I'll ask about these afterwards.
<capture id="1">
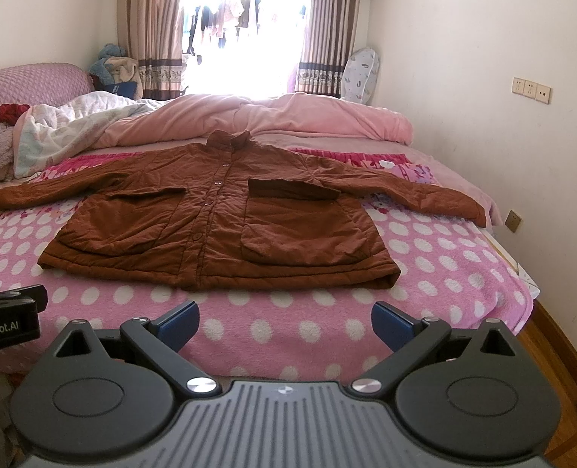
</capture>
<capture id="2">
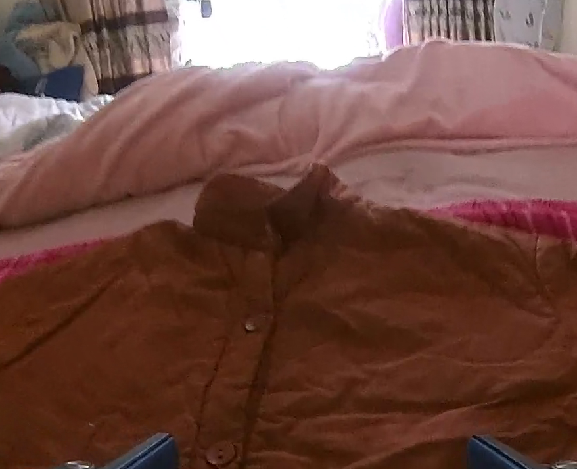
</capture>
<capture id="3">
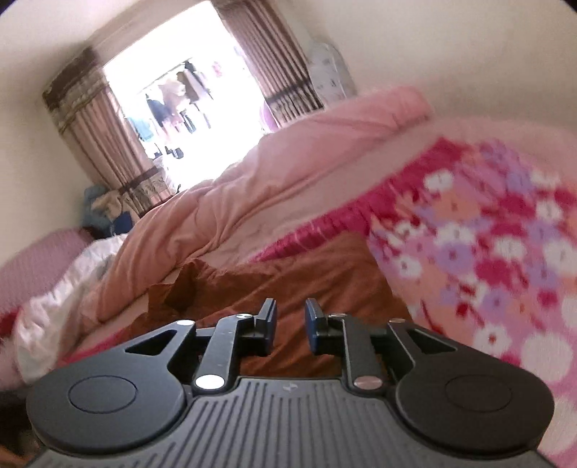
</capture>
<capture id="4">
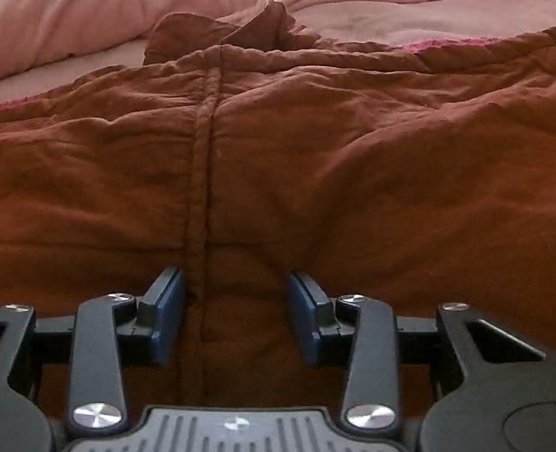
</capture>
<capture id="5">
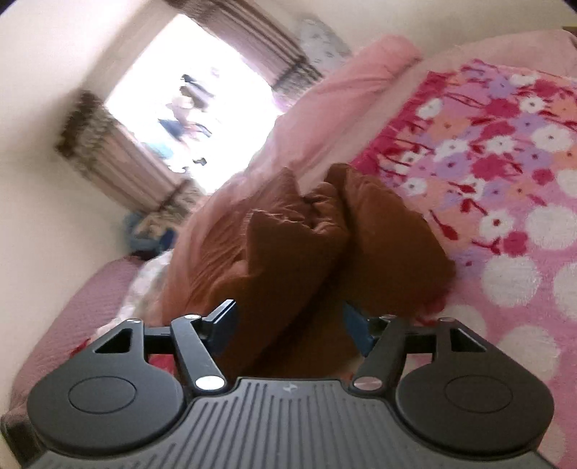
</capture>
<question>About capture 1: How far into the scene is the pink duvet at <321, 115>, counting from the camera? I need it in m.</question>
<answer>1.090</answer>
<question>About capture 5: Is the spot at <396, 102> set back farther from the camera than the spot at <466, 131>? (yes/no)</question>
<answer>Yes.</answer>
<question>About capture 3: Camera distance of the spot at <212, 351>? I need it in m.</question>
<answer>0.071</answer>
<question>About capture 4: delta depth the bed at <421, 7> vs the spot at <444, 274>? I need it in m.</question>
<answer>0.440</answer>
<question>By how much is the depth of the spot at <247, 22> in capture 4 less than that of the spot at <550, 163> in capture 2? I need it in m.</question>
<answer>0.303</answer>
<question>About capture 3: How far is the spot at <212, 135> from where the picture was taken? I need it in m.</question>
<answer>2.638</answer>
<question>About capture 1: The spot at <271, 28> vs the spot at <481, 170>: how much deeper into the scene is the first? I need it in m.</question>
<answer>1.311</answer>
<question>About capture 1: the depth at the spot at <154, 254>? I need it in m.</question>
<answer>0.385</answer>
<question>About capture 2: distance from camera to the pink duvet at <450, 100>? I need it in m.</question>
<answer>0.735</answer>
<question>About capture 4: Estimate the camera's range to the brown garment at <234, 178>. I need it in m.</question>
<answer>0.152</answer>
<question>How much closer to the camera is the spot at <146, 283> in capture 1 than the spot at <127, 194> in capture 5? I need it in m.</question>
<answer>1.892</answer>
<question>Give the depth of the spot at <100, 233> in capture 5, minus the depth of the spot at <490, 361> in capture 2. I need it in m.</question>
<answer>1.787</answer>
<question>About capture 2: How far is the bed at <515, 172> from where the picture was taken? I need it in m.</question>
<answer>0.604</answer>
